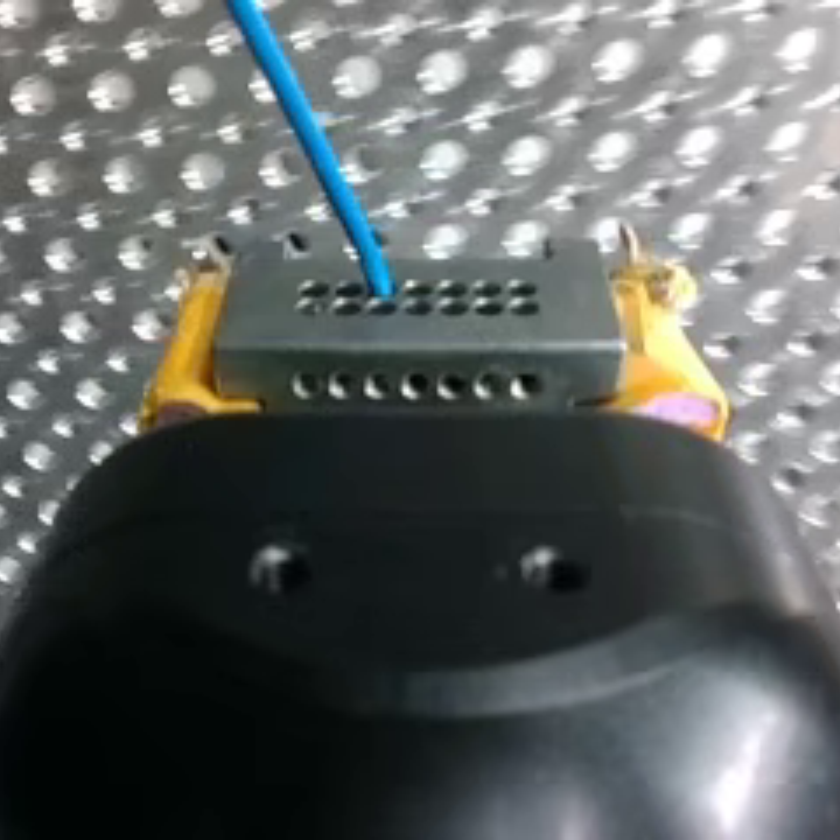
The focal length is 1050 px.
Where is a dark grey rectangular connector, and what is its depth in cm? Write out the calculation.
Pixel: (498, 330)
Endpoints: (218, 329), (620, 324)
Size in pixels = √((620 − 218)² + (329 − 324)²) = 402 px
True size ≈ 4.8 cm
Depth = focal length × true size ÷ size in pixels = 1050 × 4.8 ÷ 402 = 12.5 cm
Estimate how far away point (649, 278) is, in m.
0.138
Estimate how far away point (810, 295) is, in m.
0.262
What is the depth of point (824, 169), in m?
0.247
